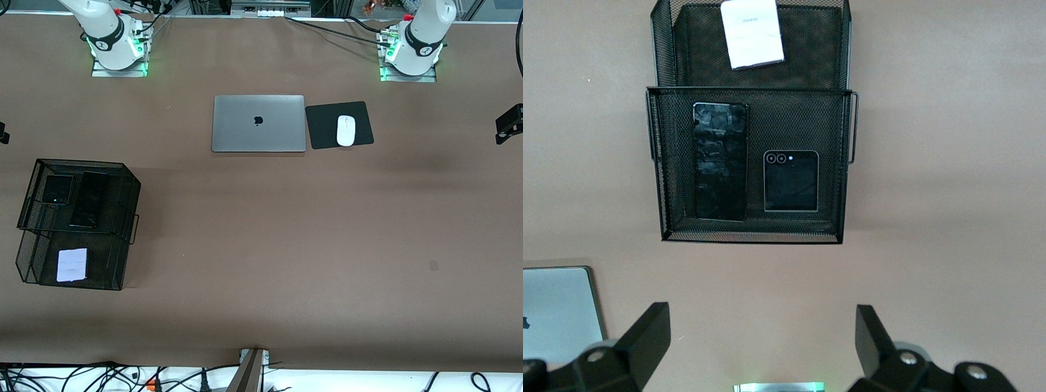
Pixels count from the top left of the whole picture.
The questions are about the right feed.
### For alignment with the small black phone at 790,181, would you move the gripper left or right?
The small black phone at 790,181? right.

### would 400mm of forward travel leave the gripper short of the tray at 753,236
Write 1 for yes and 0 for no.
0

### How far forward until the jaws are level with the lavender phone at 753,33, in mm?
About 292mm along the axis.

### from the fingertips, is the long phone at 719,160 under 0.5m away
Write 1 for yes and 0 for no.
1

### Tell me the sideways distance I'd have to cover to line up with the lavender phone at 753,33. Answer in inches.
Maybe 1.3in to the left.

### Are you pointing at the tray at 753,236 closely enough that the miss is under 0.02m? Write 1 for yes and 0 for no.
0

